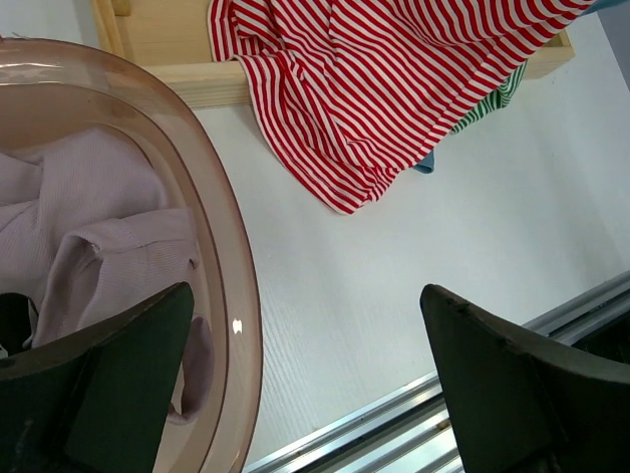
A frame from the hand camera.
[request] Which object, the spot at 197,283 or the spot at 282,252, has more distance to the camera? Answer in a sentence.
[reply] Between the spot at 197,283 and the spot at 282,252, the more distant from the lens is the spot at 282,252.
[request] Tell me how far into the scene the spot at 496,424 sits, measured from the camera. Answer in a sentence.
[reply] The depth at the spot at 496,424 is 89 mm.
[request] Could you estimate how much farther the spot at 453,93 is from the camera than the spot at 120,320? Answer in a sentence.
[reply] In this image, the spot at 453,93 is behind the spot at 120,320 by roughly 295 mm.
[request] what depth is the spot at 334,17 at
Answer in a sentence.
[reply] The camera is separated from the spot at 334,17 by 371 mm.
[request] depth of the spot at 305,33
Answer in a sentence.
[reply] Looking through the camera, the spot at 305,33 is about 367 mm away.
